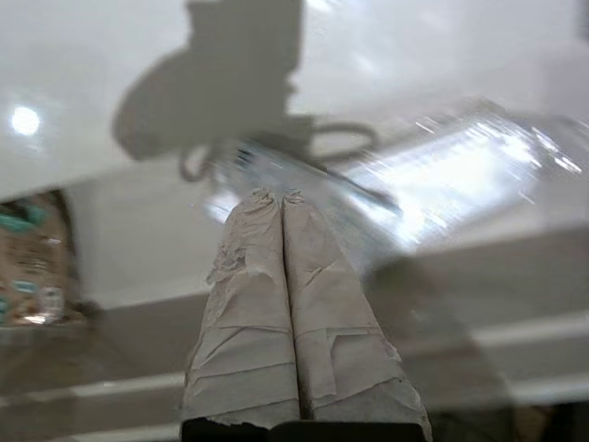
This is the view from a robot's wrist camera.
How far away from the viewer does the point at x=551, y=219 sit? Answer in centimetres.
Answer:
I'd estimate 55.0cm.
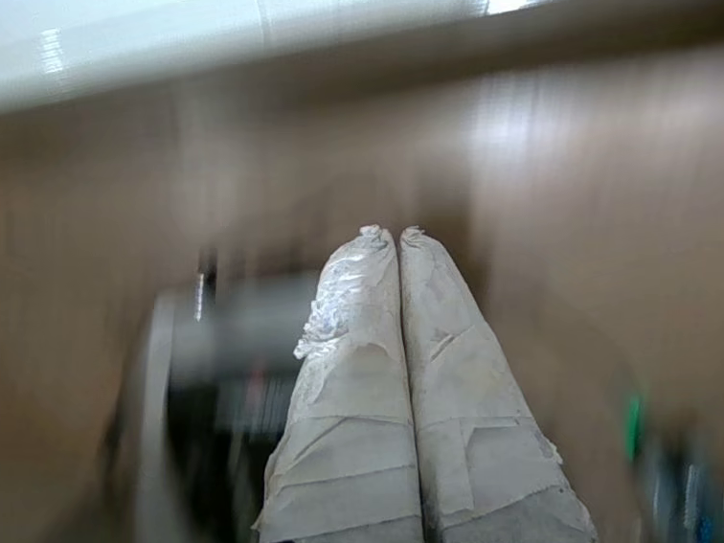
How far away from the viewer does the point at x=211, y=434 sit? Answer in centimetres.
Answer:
I'd estimate 86.9cm.
